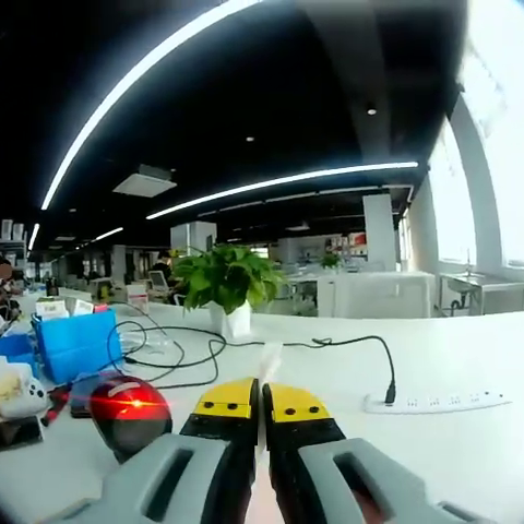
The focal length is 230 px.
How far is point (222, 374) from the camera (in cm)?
47.2
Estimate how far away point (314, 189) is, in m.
4.67
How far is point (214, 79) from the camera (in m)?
1.67
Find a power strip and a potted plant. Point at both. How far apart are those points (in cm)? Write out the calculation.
Power strip: pixel (421, 404), depth ≈ 27.2 cm
Potted plant: pixel (229, 278), depth ≈ 67.6 cm
Gap in the image plane ≈ 41.7 cm
Depth gap = 67.6 - 27.2 = 40.4 cm
Distance = sqrt(gap in the image plane^2 + depth gap^2) = sqrt(41.7^2 + 40.4^2) = 58.1 cm
